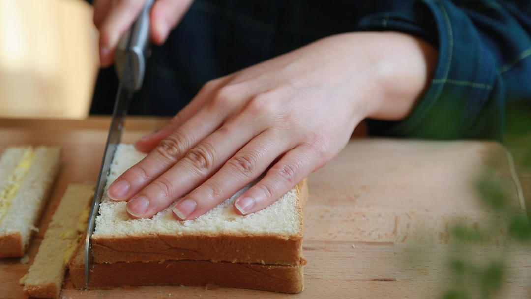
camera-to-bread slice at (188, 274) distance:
34.0 cm
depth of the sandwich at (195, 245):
33.2 cm
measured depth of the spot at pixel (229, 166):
35.1 cm
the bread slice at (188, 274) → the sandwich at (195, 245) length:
1.8 cm
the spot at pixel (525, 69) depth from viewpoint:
44.1 cm
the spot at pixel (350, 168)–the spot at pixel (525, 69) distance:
13.2 cm
